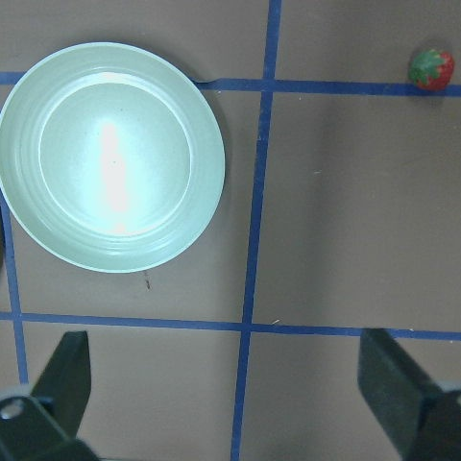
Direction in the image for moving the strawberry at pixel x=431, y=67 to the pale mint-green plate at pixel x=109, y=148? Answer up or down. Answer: Down.
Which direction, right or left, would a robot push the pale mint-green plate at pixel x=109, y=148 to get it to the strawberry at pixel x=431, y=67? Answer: Right.
